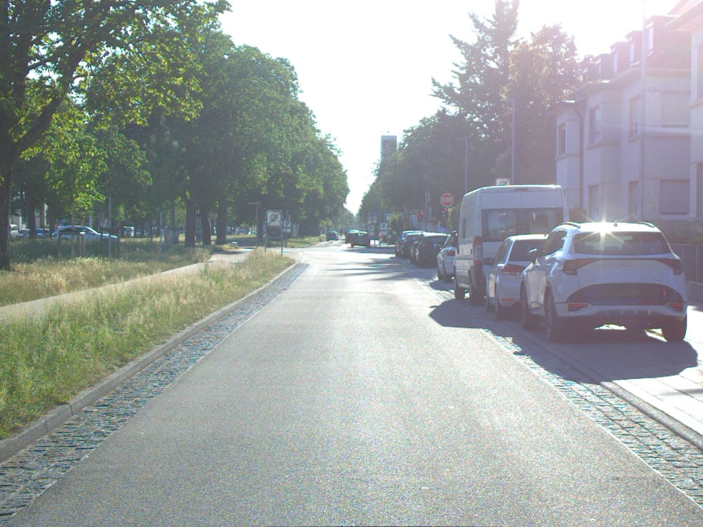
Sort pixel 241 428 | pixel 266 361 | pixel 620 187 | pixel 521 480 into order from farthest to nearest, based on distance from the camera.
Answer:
pixel 620 187 > pixel 266 361 > pixel 241 428 > pixel 521 480

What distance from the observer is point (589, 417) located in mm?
12754

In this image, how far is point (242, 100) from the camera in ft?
236

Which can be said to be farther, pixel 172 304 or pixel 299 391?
pixel 172 304

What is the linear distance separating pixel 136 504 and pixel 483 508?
6.47 feet

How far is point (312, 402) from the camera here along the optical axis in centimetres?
1313

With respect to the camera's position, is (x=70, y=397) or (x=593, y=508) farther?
(x=70, y=397)

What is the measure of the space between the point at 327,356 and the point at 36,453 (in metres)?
7.55

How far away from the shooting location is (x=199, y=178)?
213 ft

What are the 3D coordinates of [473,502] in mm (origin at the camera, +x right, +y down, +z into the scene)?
(700, 1365, 8654)

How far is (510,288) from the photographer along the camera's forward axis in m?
25.8

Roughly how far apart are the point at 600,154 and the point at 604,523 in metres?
52.9

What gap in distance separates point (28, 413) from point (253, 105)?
61342 mm

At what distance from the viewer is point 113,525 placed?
7.93 metres

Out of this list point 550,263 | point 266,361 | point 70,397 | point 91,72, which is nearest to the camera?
point 70,397

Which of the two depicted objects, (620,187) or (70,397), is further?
(620,187)

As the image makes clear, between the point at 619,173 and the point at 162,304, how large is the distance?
36320mm

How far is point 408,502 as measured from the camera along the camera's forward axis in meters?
8.54

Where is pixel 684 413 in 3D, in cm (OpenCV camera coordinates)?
(285, 128, 1287)

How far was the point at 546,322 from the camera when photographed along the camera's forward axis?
2302 centimetres

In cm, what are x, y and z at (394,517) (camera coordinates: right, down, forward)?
(23, 136, 807)

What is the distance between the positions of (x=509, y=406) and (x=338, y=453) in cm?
337

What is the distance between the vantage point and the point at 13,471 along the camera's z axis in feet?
32.1
